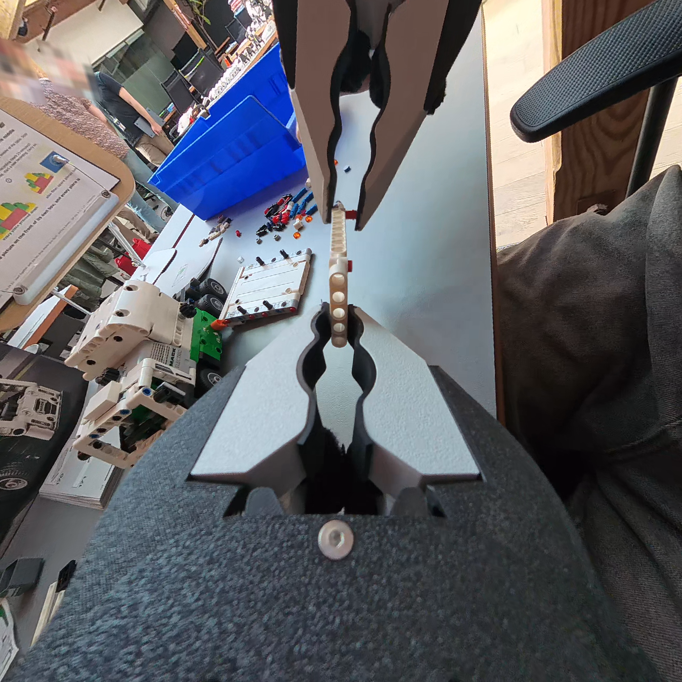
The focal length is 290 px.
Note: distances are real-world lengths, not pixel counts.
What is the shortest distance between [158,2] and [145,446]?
26.977 feet

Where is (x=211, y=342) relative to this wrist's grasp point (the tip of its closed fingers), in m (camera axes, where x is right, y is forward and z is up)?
(-0.120, 0.112, -0.016)

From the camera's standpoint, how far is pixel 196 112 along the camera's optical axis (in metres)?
2.626

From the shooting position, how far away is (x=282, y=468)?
0.219ft

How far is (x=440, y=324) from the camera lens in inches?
6.77

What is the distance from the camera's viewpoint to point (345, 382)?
0.621 feet

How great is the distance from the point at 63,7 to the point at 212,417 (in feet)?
28.363

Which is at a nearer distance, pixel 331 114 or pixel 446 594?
pixel 446 594

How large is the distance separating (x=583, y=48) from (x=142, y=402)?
1.586 ft

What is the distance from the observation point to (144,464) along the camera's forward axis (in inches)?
2.58

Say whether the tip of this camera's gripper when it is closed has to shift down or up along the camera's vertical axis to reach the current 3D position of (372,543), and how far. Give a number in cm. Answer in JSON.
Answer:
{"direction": "down", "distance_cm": 4.9}

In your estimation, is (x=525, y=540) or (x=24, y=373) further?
(x=24, y=373)

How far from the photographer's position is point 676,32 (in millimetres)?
221

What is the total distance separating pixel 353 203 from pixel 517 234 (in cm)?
98.3

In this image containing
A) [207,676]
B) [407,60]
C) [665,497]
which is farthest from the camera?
[665,497]

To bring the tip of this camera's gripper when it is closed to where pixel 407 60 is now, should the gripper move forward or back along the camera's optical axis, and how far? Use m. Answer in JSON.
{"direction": "back", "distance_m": 0.021}

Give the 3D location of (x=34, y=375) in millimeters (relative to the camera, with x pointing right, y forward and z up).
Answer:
(-405, 378, -46)

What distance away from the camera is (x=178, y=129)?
8.838 ft

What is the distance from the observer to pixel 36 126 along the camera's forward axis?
1.471 ft

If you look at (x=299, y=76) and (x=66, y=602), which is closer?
(x=66, y=602)

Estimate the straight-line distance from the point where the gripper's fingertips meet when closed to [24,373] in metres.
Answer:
0.468

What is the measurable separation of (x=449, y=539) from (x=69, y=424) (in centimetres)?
53.4

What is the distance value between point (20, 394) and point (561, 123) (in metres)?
0.674

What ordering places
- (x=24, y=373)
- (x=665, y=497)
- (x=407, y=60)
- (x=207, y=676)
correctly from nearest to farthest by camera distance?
1. (x=207, y=676)
2. (x=407, y=60)
3. (x=665, y=497)
4. (x=24, y=373)

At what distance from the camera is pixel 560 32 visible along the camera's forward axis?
505mm

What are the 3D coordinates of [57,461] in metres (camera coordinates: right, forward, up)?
(-0.364, 0.367, -0.155)

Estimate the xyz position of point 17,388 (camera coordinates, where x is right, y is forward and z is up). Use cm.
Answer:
(-41.0, 36.3, -6.1)
